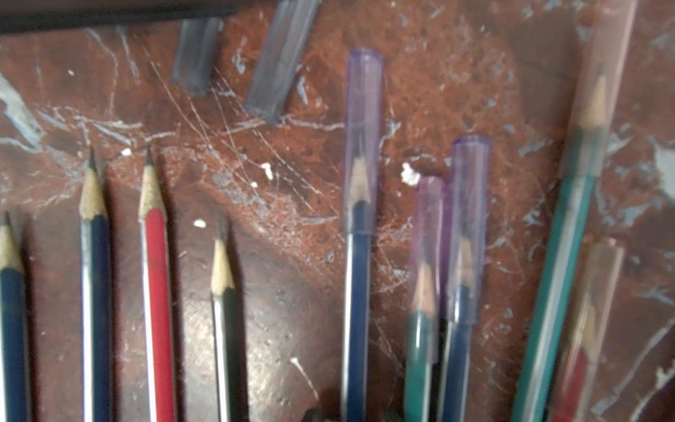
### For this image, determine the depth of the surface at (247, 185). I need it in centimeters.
10 centimeters

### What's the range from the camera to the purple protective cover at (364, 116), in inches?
4 inches

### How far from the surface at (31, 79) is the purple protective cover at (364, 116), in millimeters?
104 millimeters

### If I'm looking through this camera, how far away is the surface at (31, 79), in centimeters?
11 centimeters

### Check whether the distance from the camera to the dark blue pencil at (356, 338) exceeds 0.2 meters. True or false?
false

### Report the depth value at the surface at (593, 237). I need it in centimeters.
9 centimeters

